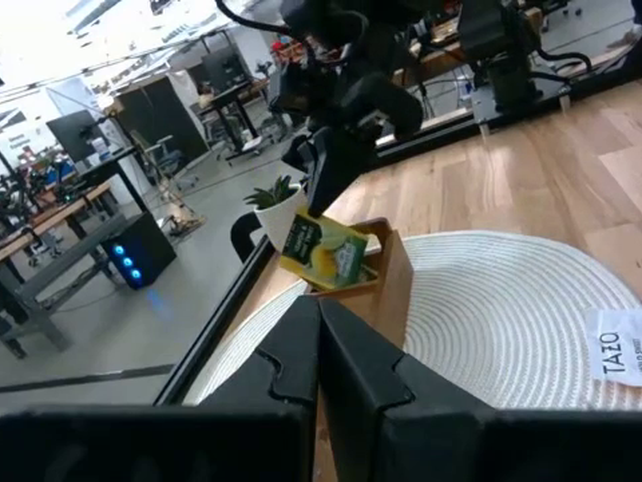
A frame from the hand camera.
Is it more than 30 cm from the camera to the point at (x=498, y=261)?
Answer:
yes
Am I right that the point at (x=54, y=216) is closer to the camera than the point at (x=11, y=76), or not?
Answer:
yes
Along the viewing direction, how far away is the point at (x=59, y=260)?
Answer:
312 cm
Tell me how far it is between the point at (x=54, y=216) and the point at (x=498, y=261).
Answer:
284 cm
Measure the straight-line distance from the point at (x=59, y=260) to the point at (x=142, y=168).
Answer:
148 cm
